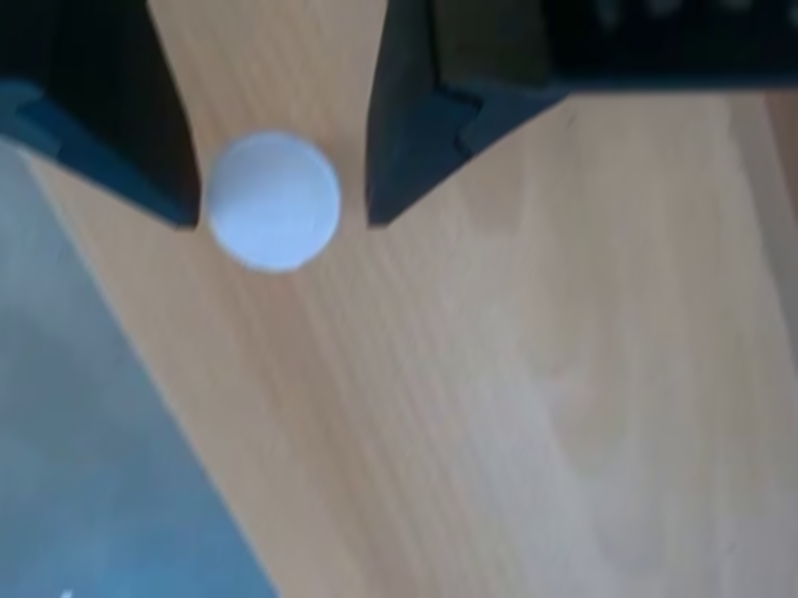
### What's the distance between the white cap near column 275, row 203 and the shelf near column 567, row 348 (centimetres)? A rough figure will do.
12 centimeters

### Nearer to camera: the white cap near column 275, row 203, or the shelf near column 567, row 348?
the white cap

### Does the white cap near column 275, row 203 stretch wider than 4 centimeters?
nope

